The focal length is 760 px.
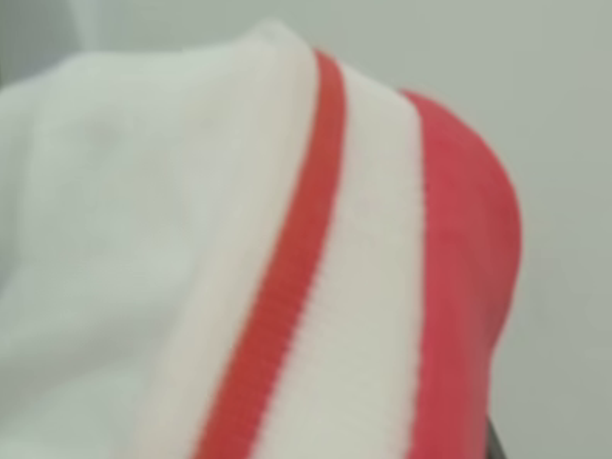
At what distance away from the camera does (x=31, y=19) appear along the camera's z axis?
1069 mm

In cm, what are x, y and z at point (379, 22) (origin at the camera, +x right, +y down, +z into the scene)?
(6.6, -18.2, 71.0)

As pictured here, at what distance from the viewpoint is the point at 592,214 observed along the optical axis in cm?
59.6

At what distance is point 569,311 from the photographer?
620 millimetres

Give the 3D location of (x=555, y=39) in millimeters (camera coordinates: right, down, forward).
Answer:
(194, -149, 599)

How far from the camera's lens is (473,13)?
645mm

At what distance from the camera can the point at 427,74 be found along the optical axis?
2.238 feet

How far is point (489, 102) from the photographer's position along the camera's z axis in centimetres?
64.5

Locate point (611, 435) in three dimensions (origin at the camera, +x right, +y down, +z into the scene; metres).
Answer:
(0.263, 0.175, 0.608)

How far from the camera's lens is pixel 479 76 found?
64.9 cm

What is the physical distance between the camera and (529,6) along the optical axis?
2.001ft

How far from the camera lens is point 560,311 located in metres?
0.626
